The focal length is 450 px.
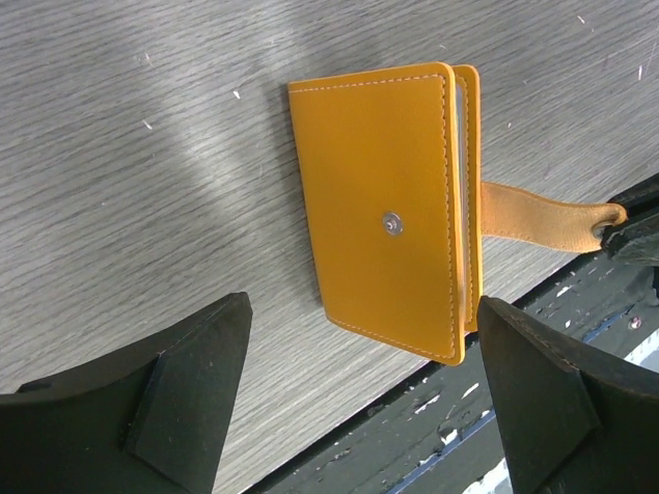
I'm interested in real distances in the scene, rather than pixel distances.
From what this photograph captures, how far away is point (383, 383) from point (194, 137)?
0.526ft

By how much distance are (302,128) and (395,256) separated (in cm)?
6.4

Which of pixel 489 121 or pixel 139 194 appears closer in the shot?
pixel 139 194

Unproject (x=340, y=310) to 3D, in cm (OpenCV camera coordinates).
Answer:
(0.6, 2.9, 20.3)

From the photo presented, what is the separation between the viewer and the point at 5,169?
15.8cm

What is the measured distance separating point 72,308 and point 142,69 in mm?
92

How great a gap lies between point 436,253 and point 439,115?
4.5cm

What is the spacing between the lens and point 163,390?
90 millimetres

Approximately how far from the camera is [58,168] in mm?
163

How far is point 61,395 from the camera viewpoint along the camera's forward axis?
69 millimetres

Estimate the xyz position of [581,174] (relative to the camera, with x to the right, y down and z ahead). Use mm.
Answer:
(158, -45, 267)

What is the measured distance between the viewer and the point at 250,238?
19.6cm

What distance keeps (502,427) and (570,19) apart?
224 mm

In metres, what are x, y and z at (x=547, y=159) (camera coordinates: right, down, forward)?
(0.128, -0.052, 0.252)

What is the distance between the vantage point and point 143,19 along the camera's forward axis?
0.526 ft

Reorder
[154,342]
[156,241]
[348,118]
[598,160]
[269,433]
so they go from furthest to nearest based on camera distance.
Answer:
[598,160] → [269,433] → [156,241] → [348,118] → [154,342]

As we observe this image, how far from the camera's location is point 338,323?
208 mm

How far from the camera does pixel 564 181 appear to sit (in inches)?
10.33

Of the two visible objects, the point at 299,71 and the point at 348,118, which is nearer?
the point at 348,118

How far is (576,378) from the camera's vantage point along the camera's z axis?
2.97 inches

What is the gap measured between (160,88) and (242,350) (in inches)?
3.90

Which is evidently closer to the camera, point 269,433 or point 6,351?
point 6,351

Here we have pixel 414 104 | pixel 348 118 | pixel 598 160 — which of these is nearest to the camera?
pixel 414 104
